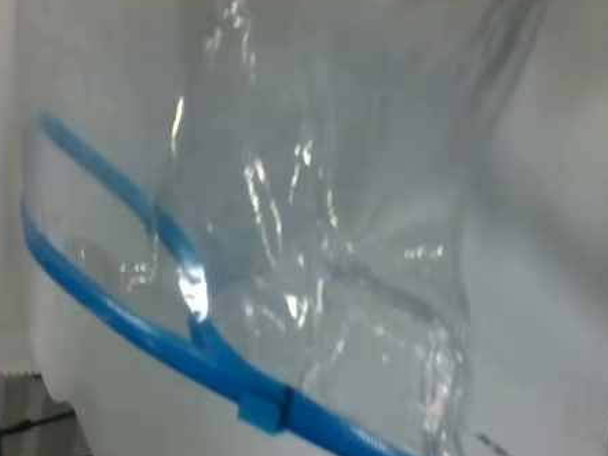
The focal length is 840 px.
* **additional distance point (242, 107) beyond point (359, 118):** 5.8 cm
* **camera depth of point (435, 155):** 21.2 cm
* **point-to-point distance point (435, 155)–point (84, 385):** 31.7 cm
